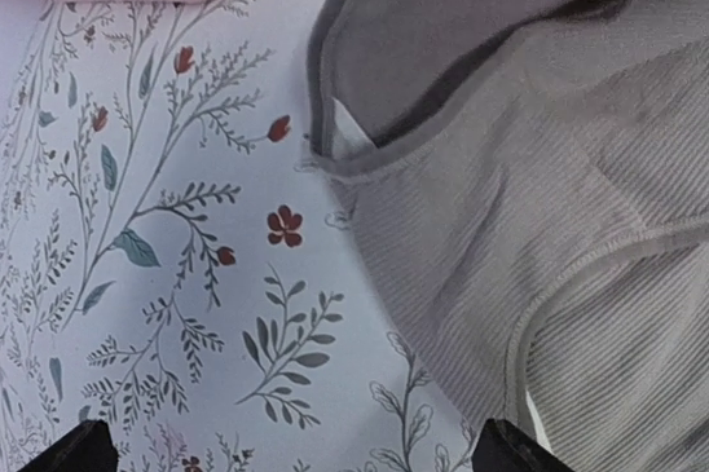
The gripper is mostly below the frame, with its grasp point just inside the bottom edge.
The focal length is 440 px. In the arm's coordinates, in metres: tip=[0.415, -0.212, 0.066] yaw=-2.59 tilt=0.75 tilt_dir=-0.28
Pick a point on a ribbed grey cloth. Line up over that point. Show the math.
Ribbed grey cloth: pixel (525, 85)
Spot straight below the gripper: (386, 389)
Offset right in the image ≈ 0.051 m
Offset up in the image ≈ 0.098 m
Image right, in the arm's axes = (cos(yaw), sin(yaw)) = (cos(-2.59), sin(-2.59)) = (-0.852, -0.524)
Image up, in the arm's axes = (-sin(yaw), cos(yaw)) = (0.524, -0.852)
Move = offset right × image right + offset up × image up = 0.051 × (-0.852, -0.524) + 0.098 × (0.524, -0.852) = (0.008, -0.110) m
Goal = tip + move = (0.415, -0.212) + (0.008, -0.110) = (0.423, -0.322) m
Length of the move = √(0.008² + (-0.110)²) = 0.110 m
Lined up before moving (within 0.02 m)? 0.110 ≥ 0.02, so no
